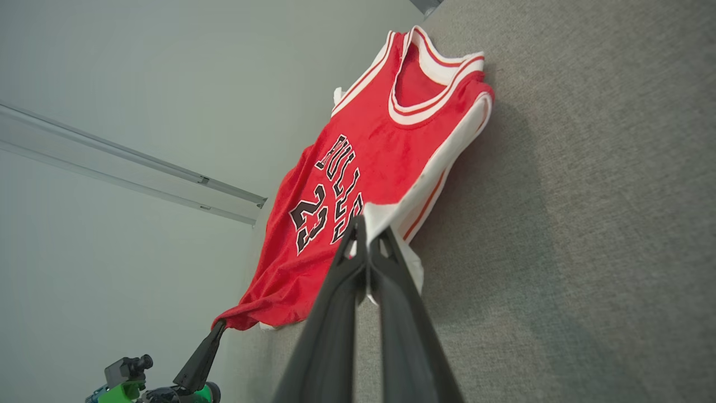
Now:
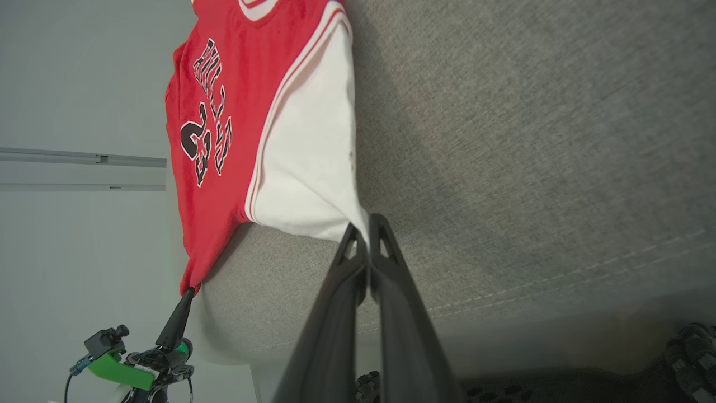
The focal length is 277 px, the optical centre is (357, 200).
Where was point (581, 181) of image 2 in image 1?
out of view
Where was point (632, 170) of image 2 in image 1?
out of view
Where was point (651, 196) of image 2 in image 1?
out of view
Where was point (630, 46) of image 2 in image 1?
out of view
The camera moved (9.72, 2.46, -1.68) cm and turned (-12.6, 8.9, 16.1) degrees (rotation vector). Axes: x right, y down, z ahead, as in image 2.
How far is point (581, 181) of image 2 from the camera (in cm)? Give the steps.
Match in image 1: out of view, so can't triangulate
Depth by eye ≈ 8.6 cm
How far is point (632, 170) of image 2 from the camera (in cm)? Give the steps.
Match in image 1: out of view, so can't triangulate
Depth by eye ≈ 7.7 cm
